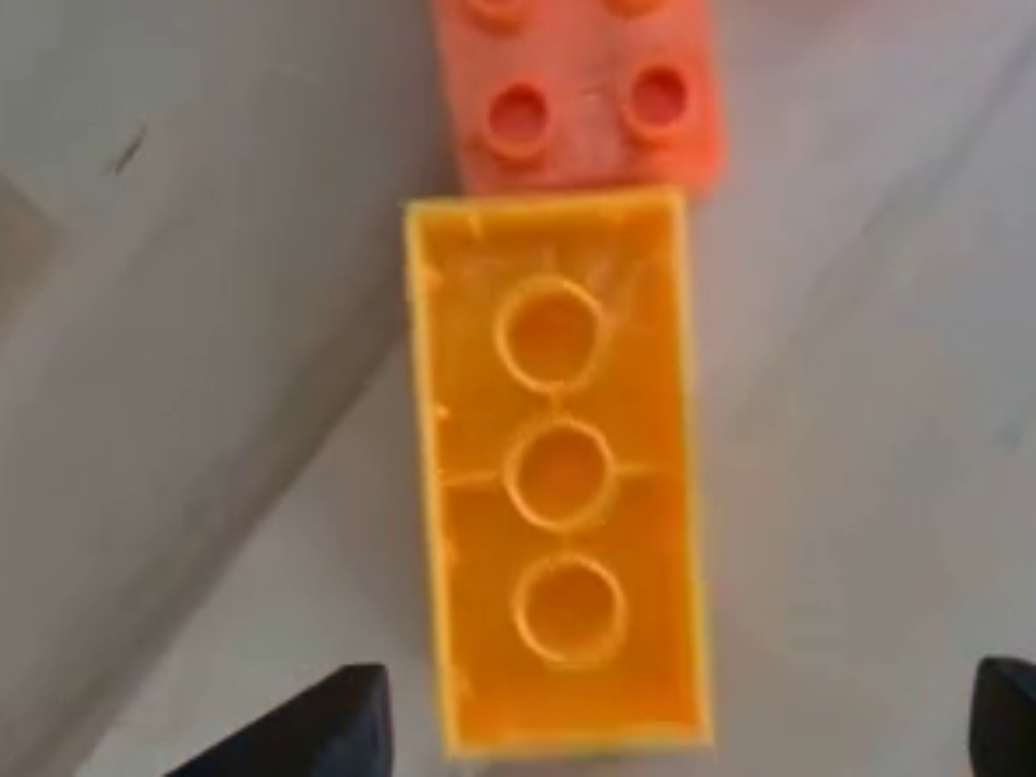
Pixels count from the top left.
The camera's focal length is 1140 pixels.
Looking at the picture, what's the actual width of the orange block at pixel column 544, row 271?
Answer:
approximately 3.2 cm
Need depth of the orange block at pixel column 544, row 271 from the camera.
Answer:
approximately 13.8 cm
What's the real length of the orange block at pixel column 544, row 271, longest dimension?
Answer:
approximately 6.7 cm
